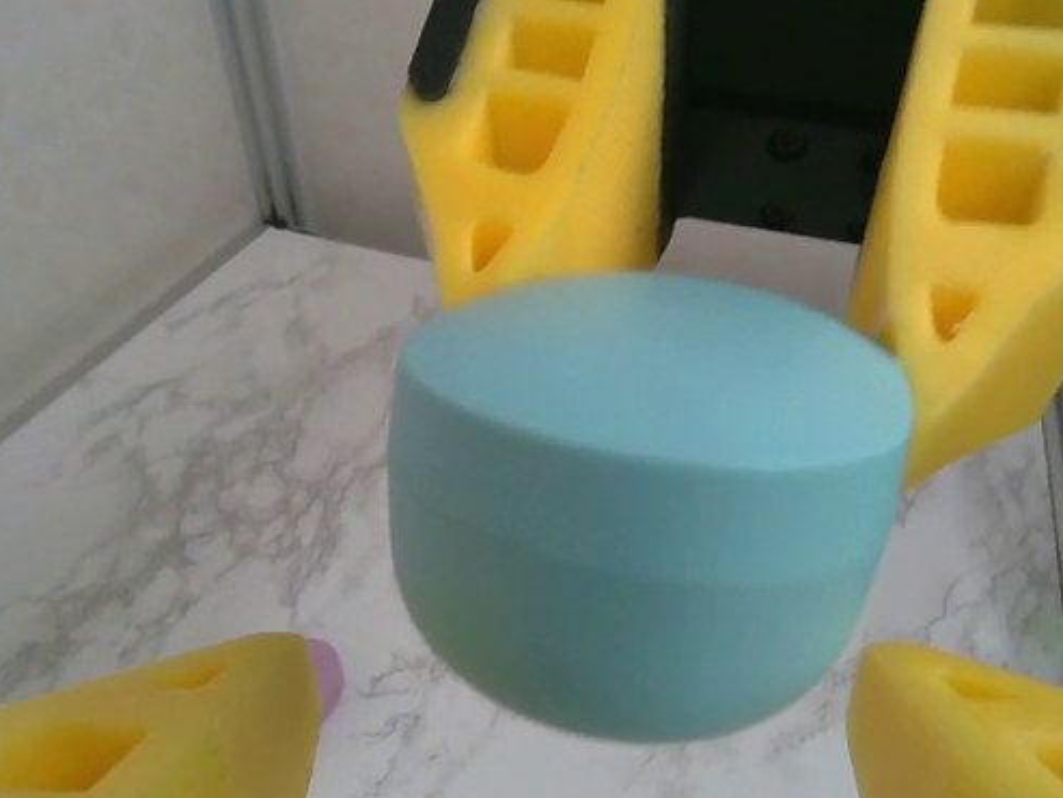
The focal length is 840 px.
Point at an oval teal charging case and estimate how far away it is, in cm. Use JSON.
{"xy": [645, 466], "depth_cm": 4.7}
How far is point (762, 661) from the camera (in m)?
0.055
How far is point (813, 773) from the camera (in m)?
0.424
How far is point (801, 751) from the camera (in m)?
0.433
